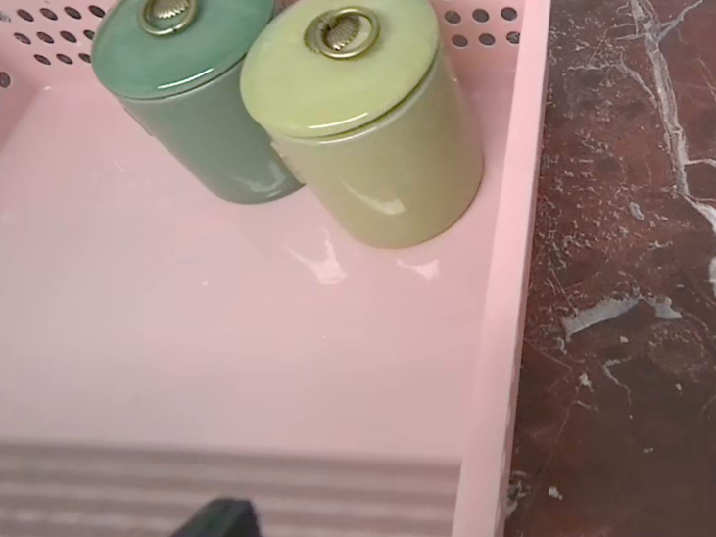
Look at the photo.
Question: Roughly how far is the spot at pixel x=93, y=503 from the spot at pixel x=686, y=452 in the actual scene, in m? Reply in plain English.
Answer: A string stretched from the spot at pixel x=93, y=503 to the spot at pixel x=686, y=452 would measure 0.235 meters.

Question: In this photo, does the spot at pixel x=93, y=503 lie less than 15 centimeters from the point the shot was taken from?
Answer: no

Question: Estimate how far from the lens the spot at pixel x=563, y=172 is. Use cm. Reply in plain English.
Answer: From the lens, the spot at pixel x=563, y=172 is about 30.5 centimeters away.

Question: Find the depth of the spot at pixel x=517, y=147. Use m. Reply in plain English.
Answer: In this image, the depth of the spot at pixel x=517, y=147 is roughly 0.222 meters.

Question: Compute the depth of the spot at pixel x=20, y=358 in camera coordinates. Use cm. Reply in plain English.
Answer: The distance from the camera to the spot at pixel x=20, y=358 is 37.3 centimeters.

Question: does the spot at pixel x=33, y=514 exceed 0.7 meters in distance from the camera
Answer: no

